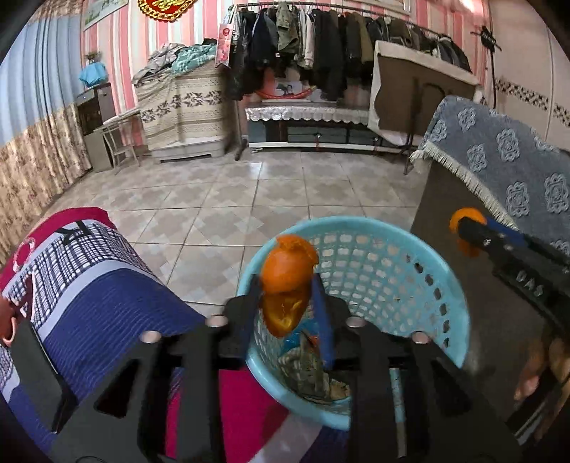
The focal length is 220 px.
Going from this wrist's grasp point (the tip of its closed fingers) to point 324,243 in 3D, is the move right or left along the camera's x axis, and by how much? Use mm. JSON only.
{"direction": "right", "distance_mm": 54}

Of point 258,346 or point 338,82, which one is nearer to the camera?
point 258,346

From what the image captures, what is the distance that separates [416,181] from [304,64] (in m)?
1.220

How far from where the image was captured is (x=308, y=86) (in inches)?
68.62

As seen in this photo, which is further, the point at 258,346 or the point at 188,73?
the point at 188,73

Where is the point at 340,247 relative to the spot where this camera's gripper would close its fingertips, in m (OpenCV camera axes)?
(0.078, -0.005, 0.174)

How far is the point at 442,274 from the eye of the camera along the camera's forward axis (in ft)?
0.694

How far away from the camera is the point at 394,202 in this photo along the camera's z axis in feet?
3.986

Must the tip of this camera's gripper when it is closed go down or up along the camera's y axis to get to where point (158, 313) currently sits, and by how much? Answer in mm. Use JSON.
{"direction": "down", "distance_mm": 52}

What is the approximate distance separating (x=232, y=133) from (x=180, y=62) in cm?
84.8

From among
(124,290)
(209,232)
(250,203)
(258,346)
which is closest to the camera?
(258,346)

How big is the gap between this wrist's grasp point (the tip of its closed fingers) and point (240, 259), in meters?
0.787

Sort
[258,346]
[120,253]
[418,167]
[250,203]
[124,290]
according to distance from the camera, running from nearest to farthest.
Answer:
[258,346], [124,290], [120,253], [418,167], [250,203]

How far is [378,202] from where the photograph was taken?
121.7cm

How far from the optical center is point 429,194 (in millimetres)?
655

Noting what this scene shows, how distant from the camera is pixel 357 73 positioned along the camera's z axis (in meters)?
1.360

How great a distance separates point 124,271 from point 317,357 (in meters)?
0.305

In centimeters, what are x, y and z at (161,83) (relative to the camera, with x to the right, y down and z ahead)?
(-98.3, -114.3, 127.9)

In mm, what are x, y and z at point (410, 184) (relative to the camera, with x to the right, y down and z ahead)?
(920, -310, 1413)

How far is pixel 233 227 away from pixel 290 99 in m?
1.394

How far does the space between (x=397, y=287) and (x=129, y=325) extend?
34.1 centimetres

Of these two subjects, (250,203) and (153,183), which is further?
(153,183)

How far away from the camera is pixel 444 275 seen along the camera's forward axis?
0.208 m

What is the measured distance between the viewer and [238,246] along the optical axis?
0.947 m

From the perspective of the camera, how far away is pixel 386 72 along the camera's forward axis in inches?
43.92

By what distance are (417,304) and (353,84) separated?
2051 mm

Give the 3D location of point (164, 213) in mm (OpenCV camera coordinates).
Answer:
(-710, -74, 1157)
